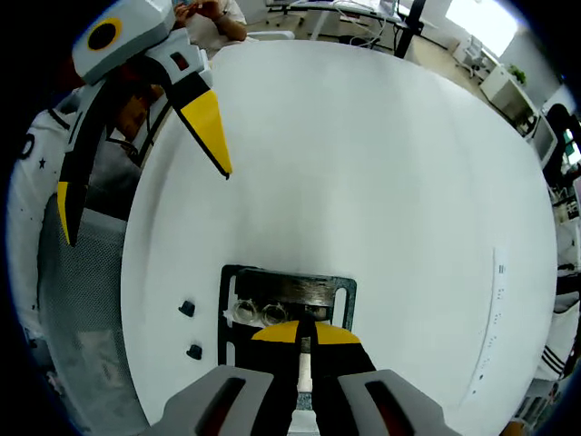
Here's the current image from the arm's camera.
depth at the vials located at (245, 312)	143 mm
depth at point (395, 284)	187 mm
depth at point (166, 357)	170 mm
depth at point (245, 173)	216 mm
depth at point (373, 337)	176 mm
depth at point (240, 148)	224 mm
